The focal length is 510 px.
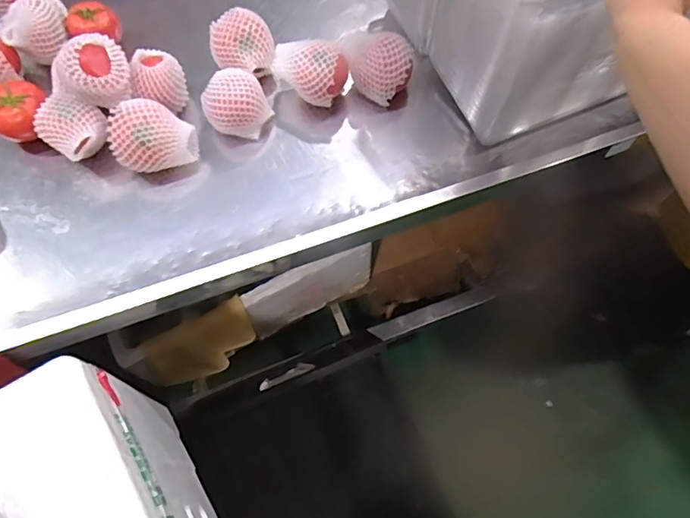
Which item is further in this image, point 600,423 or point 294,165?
point 600,423

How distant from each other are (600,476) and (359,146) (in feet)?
3.413

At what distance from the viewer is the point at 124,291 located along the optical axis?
595 mm

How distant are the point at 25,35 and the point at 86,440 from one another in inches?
22.08

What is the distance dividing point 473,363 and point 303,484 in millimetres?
522

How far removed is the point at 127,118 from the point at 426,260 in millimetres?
776

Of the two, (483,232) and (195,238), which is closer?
(195,238)

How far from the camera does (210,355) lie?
97.2 centimetres

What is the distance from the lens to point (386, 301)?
127.2cm

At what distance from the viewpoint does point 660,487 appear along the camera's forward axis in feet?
3.864

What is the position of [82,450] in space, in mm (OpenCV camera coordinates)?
(-235, 172, 452)

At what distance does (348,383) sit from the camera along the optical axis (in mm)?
1167

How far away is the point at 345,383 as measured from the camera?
116.6cm

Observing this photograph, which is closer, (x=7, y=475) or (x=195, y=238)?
(x=7, y=475)

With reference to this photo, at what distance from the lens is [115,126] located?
62.0 cm

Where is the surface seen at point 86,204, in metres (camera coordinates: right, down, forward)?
(-0.335, -0.070, 0.656)

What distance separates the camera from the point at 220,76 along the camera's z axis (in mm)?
666

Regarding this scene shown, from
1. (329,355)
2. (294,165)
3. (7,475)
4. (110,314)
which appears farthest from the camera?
(329,355)

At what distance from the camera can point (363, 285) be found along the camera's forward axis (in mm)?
1163

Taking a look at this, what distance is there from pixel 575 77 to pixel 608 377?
0.930 m

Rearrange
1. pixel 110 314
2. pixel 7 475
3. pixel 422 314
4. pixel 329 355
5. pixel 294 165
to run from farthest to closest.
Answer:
1. pixel 422 314
2. pixel 329 355
3. pixel 294 165
4. pixel 110 314
5. pixel 7 475

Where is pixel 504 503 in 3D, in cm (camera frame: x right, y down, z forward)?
(37.6, 57.5, 119.2)

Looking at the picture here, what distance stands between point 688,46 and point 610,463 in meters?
1.139
